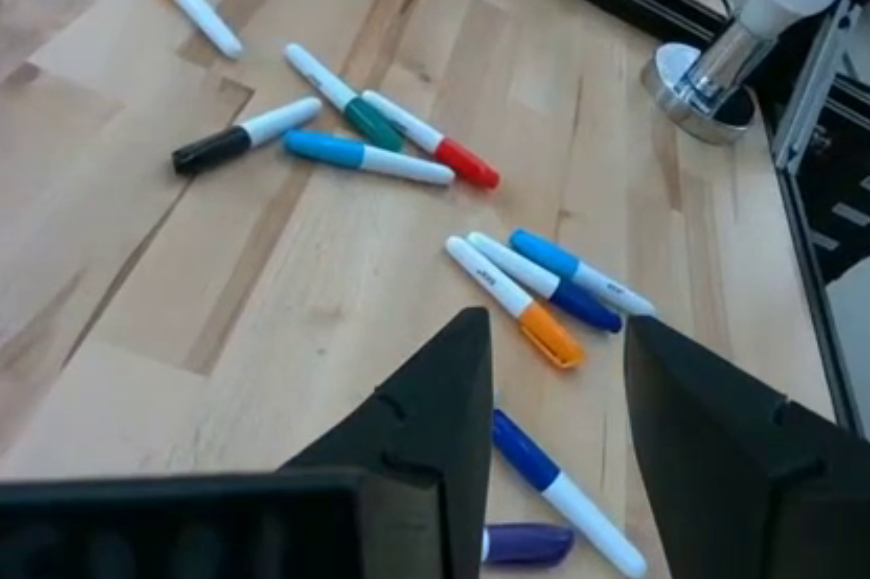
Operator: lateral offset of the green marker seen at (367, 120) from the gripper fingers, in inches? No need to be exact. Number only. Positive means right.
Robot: -3
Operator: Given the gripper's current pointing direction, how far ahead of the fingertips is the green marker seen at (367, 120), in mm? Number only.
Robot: 256
